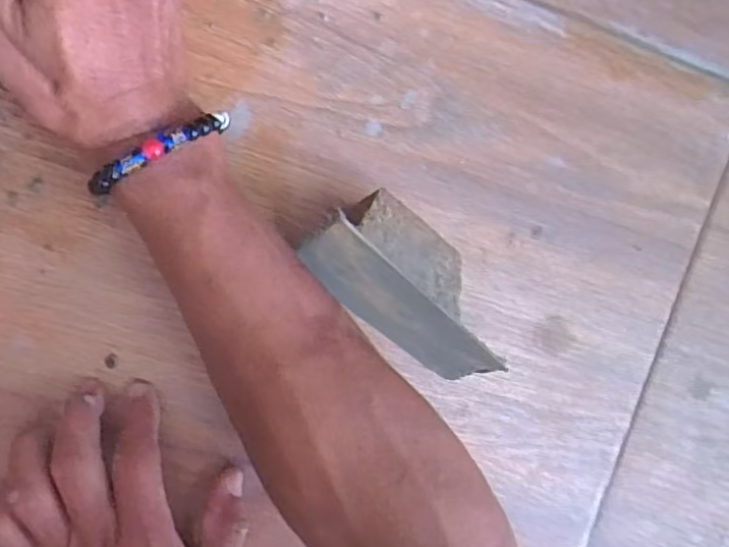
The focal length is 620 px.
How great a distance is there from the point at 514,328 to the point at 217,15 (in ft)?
0.729

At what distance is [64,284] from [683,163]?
0.331 meters

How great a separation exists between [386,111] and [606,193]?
4.93 inches

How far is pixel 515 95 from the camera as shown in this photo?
13.11 inches

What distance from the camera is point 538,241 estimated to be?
1.123 feet

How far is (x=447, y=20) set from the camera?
325mm

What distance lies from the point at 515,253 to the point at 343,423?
0.147 metres

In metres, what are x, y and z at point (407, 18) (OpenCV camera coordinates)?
(0.021, -0.128, 0.322)

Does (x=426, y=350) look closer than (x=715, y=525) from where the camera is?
Yes

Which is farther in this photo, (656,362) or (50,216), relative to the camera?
(656,362)

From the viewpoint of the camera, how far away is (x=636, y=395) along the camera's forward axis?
359mm

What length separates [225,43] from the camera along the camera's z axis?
0.306 metres

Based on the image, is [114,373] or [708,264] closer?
[114,373]

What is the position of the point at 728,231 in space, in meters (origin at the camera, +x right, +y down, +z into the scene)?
(0.204, -0.023, 0.363)

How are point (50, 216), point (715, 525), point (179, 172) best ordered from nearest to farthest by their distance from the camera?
point (179, 172) → point (50, 216) → point (715, 525)

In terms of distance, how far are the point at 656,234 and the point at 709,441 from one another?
0.126m

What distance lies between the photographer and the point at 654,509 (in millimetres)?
368

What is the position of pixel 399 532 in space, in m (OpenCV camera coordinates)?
(0.014, 0.102, 0.243)

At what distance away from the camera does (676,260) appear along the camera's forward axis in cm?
36.0

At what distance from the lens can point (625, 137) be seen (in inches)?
13.48

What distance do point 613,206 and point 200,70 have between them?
0.225 meters

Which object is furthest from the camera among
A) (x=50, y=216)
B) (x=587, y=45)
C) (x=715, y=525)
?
(x=715, y=525)

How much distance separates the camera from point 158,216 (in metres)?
0.252
